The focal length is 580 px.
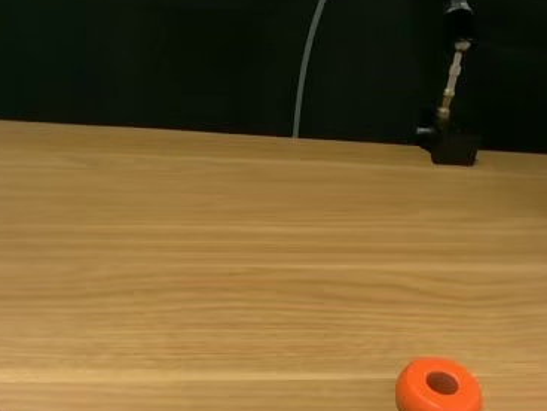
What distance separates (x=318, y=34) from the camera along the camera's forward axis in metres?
0.662

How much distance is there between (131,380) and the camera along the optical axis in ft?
0.972

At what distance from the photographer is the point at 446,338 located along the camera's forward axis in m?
0.353

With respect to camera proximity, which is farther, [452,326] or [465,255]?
[465,255]

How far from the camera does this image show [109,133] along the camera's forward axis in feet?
1.916

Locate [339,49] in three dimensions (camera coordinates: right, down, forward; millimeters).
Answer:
(76, -177, 674)

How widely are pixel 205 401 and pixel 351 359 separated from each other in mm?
88

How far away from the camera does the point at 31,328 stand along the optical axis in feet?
1.057

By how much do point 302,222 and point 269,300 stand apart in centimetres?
10.9

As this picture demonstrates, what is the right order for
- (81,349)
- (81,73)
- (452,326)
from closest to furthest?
1. (81,349)
2. (452,326)
3. (81,73)

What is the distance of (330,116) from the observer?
70.8 cm

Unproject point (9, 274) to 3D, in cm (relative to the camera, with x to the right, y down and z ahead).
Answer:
(-16.5, 4.3, 36.3)

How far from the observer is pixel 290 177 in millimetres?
535

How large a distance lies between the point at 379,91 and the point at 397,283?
0.357 metres

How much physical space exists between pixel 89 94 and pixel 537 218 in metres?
0.474

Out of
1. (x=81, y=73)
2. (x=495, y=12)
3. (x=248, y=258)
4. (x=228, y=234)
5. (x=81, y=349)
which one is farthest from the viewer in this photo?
(x=495, y=12)

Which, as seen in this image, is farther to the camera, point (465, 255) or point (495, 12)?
point (495, 12)

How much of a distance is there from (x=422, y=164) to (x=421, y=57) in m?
0.159

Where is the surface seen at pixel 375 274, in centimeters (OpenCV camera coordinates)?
(7.2, 4.9, 40.8)

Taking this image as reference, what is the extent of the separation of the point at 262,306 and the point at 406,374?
10.5cm

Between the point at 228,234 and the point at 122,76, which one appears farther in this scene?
the point at 122,76

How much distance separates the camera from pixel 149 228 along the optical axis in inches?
16.94

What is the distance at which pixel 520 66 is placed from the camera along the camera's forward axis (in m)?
0.715
